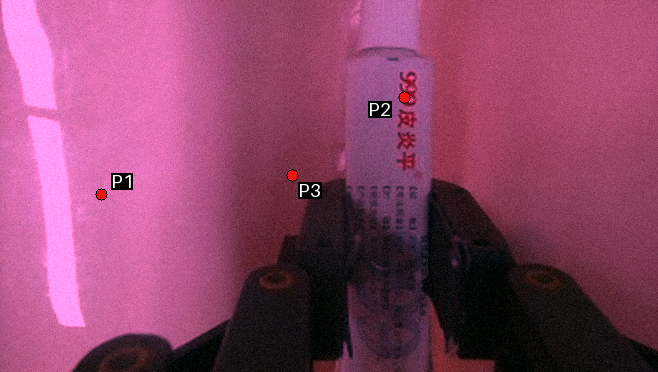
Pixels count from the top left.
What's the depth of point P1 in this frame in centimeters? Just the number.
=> 12.4
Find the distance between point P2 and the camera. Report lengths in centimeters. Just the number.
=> 9.3
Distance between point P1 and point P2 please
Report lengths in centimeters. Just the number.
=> 9.3
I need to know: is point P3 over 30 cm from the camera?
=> No
